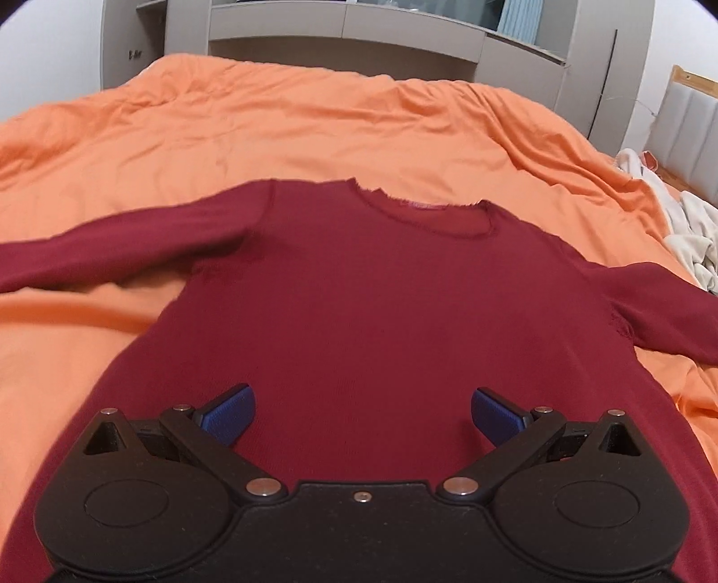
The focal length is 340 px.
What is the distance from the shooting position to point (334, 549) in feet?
0.144

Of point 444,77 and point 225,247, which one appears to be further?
point 444,77

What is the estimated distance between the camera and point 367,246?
285mm

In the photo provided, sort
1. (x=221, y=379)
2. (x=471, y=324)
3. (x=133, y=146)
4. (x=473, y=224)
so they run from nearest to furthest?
(x=221, y=379)
(x=471, y=324)
(x=473, y=224)
(x=133, y=146)

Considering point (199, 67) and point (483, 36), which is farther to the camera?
point (483, 36)

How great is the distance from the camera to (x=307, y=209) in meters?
0.321

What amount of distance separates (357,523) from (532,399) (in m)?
0.160

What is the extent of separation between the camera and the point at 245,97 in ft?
2.355

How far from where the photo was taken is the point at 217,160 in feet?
1.390

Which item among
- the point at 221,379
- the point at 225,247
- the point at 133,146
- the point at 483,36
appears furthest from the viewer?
the point at 483,36

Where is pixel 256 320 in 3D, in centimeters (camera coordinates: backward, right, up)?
(-19.8, -6.6, -0.6)

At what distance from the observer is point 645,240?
1.460 ft

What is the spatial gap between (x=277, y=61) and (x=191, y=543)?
1978mm

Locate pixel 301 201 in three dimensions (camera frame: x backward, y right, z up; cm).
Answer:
(-33.1, -6.4, 11.2)

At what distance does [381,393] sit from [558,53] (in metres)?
2.017

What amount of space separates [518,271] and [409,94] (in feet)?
1.959

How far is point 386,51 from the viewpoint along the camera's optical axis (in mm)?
1293

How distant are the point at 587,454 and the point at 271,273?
235 mm

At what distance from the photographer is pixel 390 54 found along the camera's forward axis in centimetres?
131.2

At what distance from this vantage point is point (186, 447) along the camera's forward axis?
7.2 cm

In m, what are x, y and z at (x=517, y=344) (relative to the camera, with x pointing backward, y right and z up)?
(-0.215, 0.106, -0.024)

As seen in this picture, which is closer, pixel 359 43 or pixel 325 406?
pixel 325 406

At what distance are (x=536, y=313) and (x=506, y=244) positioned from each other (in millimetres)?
116
